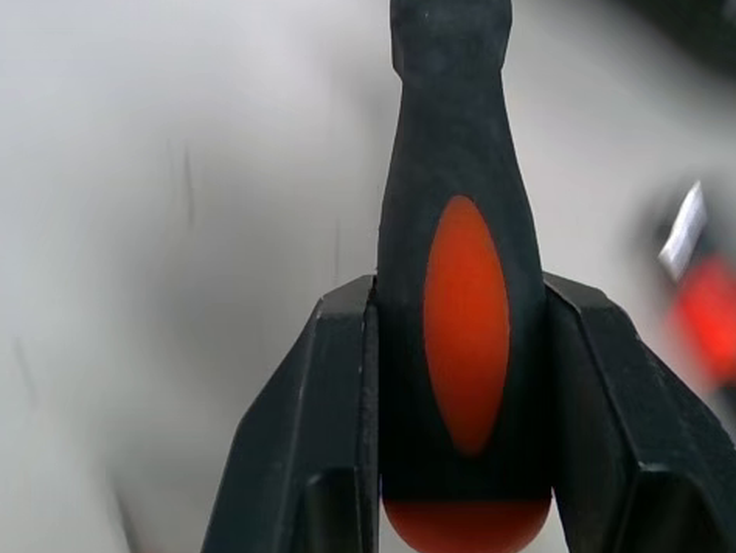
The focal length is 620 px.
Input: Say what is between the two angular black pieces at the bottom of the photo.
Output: a black and orange handle
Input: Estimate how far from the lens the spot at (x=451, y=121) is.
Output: 83 millimetres.
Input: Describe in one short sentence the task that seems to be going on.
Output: A gripper is grasping an object with a black and orange handle.
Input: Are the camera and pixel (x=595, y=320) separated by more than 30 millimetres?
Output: Yes.
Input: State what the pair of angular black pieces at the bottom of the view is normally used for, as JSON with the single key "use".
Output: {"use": "gripping and holding objects"}
